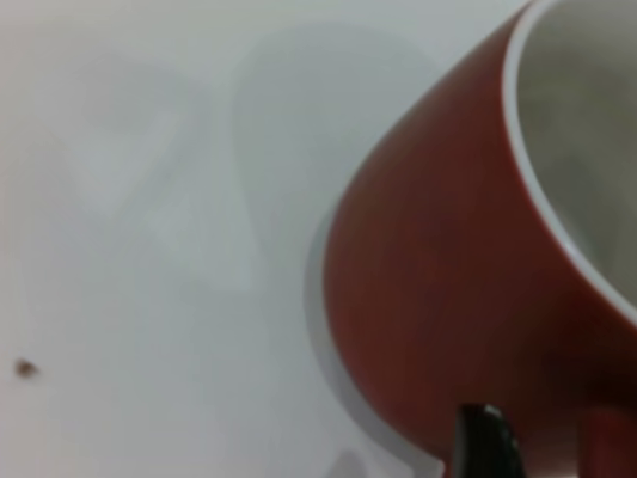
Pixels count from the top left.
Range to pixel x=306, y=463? 179 millimeters
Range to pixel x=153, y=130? 204 millimeters
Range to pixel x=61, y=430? 164 millimeters
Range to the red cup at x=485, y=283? 127 millimeters
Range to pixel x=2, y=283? 174 millimeters
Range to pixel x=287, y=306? 195 millimeters
